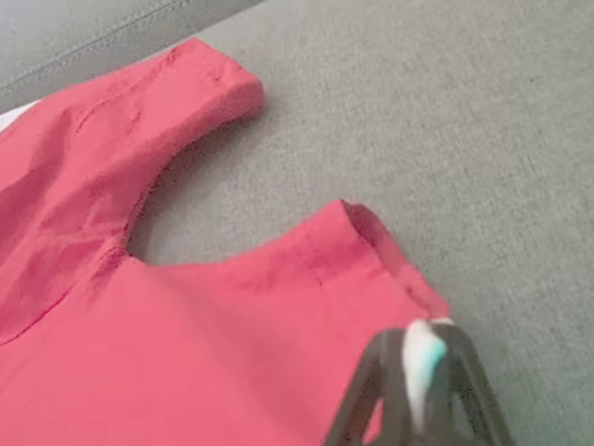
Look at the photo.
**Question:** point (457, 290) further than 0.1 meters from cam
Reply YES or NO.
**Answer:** YES

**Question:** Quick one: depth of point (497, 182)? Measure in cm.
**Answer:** The camera is 22.6 centimeters from point (497, 182).

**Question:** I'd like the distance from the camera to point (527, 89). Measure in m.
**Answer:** Roughly 0.251 meters.

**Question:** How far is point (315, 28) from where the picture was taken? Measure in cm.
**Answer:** 35.6 centimeters, roughly.

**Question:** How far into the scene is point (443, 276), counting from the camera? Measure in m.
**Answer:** The camera is 0.211 meters from point (443, 276).

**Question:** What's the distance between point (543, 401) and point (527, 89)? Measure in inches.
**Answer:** It's about 4.8 inches.

